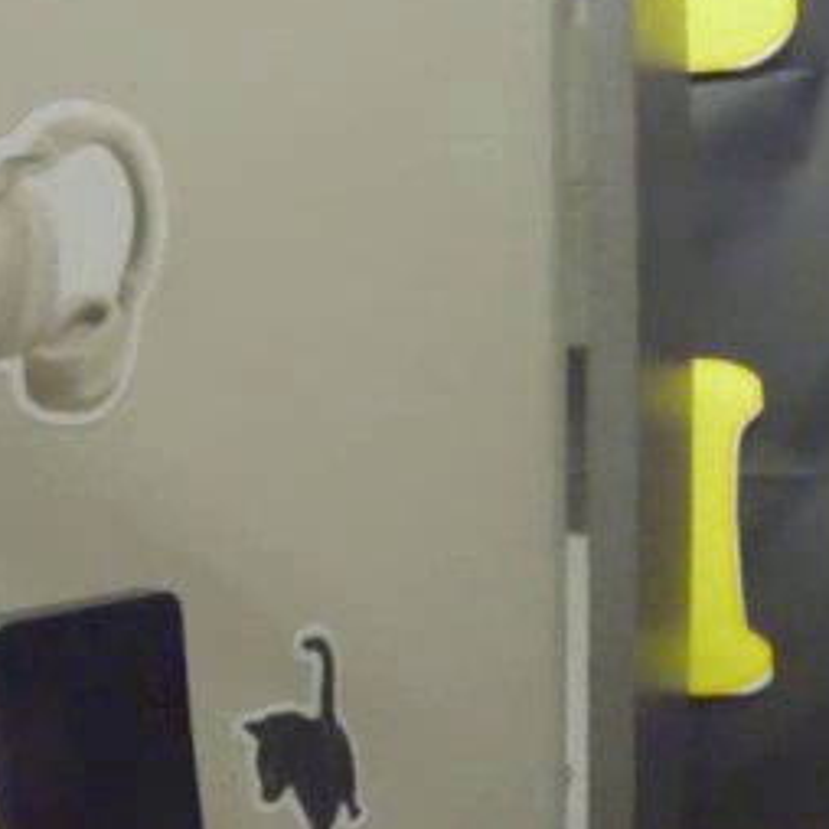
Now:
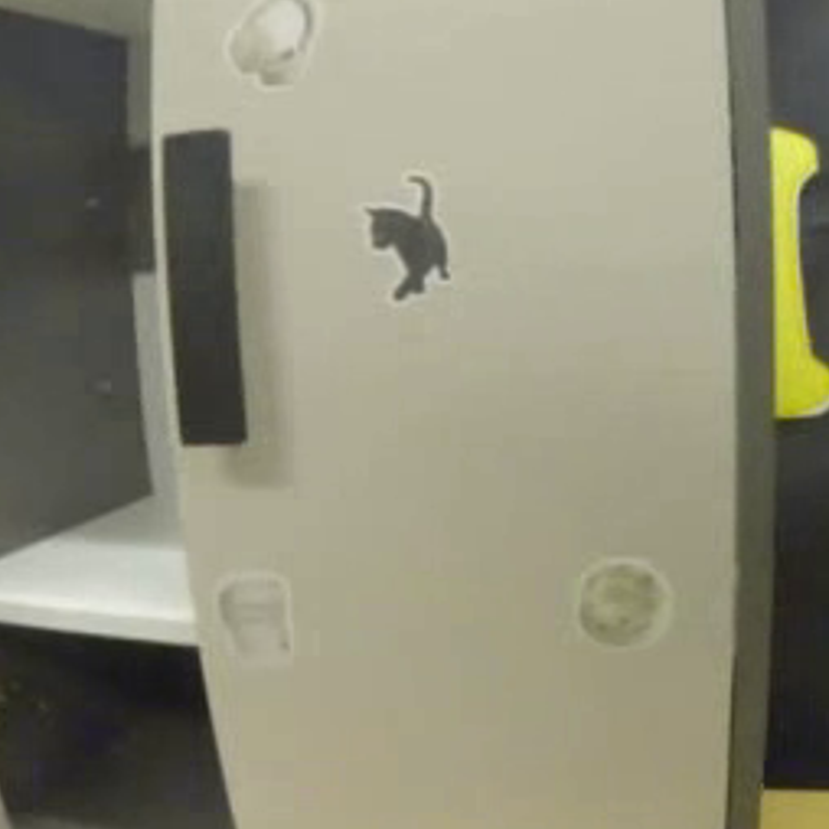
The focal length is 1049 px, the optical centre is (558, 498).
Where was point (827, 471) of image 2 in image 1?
[759, 749]
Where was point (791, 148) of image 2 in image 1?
[729, 381]
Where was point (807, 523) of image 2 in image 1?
[735, 803]
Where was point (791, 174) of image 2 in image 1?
[726, 411]
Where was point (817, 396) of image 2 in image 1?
[749, 672]
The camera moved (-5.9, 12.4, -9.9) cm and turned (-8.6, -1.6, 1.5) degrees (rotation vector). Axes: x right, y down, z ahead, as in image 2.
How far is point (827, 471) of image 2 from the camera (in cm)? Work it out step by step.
Match in image 1: (759, 749)
Lens distortion: too large to triangulate
Estimated depth: about 92.8 cm
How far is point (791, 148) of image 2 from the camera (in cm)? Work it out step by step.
Match in image 1: (729, 381)
Lens distortion: too large to triangulate
Estimated depth: about 87.2 cm
